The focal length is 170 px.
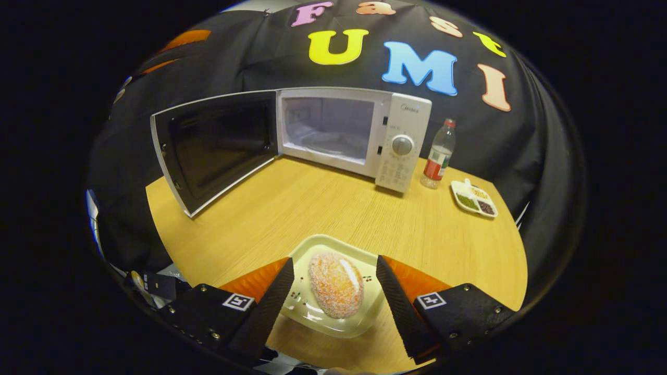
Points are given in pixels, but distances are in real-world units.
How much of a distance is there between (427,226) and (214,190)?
456 millimetres

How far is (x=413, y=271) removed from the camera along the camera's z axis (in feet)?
0.347

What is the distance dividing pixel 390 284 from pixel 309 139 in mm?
468

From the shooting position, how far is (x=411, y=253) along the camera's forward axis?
0.239 metres

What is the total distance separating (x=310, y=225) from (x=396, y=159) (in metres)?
0.228

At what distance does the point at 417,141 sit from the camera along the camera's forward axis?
288 mm

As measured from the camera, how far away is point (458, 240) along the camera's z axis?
25.7 centimetres

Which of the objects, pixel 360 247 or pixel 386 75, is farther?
pixel 386 75

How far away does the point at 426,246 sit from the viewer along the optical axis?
0.251 m

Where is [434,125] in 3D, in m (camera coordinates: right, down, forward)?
(0.428, -0.322, 0.572)

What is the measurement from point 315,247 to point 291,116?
1.277 ft

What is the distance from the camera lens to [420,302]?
0.061 m

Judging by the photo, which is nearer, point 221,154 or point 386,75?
point 221,154

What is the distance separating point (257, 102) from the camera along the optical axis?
31.6 cm

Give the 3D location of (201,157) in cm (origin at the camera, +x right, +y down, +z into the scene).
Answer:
(-25.9, -7.5, 24.1)

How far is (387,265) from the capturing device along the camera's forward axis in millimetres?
120

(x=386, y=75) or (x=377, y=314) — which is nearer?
(x=377, y=314)
